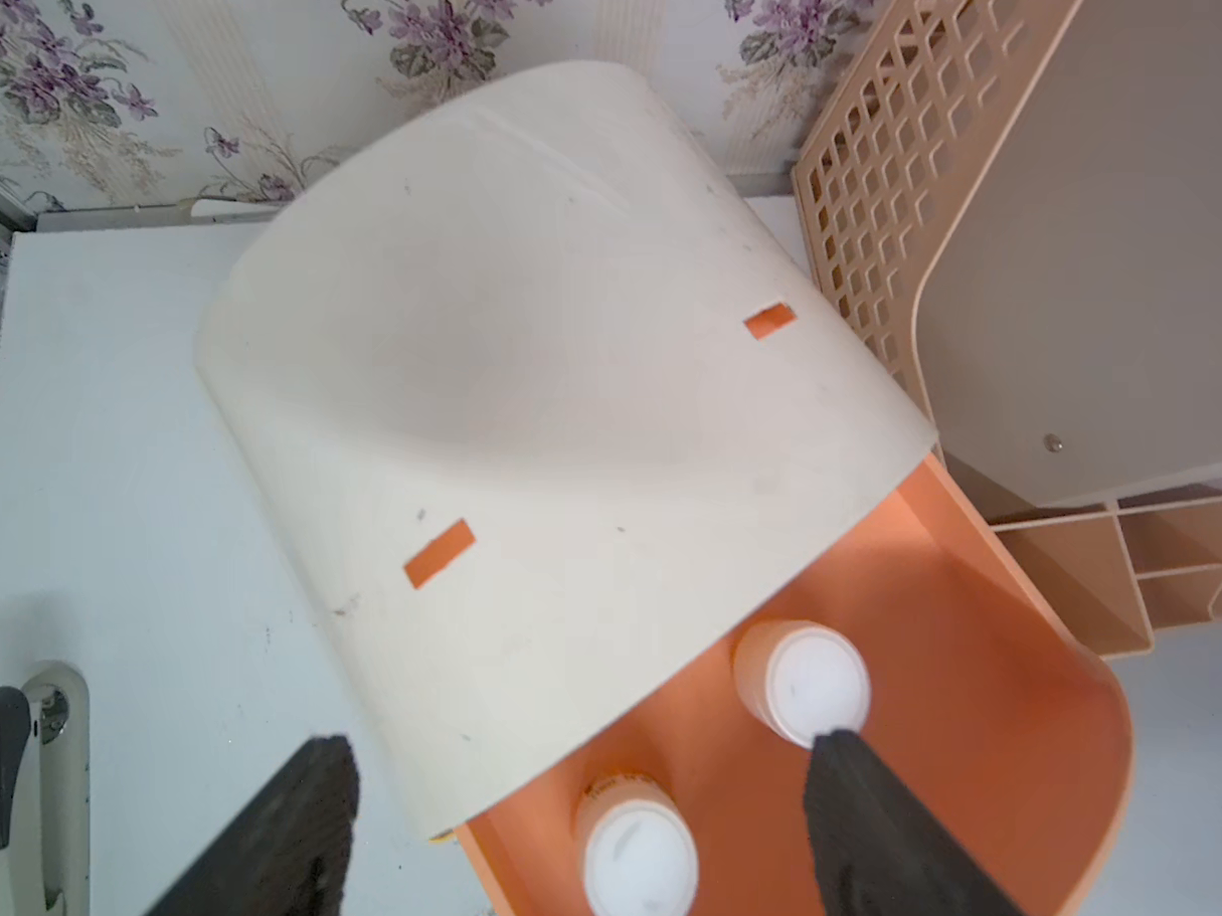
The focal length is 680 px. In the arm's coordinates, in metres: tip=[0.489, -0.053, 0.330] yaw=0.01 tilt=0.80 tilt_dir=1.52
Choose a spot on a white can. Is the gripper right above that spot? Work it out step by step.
White can: at (634, 836)
Going straight down, the gripper lands at: (566, 708)
Gap right in the image ≈ 0.021 m
Gap up in the image ≈ -0.034 m
Image right, in the arm's axes = (cos(yaw), sin(yaw)) = (cos(0.01), sin(0.01)) = (1.000, 0.010)
Image up, in the arm's axes = (-sin(yaw), cos(yaw)) = (-0.010, 1.000)
Move = gap right · image right + gap up · image up = 0.021 · (1.000, 0.010) + (-0.034) · (-0.010, 1.000) = (0.021, -0.034) m
Goal = tip + move = (0.489, -0.053) + (0.021, -0.034) = (0.510, -0.087) m
Length of the move = √(0.021² + (-0.034)²) = 0.040 m
Lined up (within 0.02 m)? 0.040 ≥ 0.02, so no
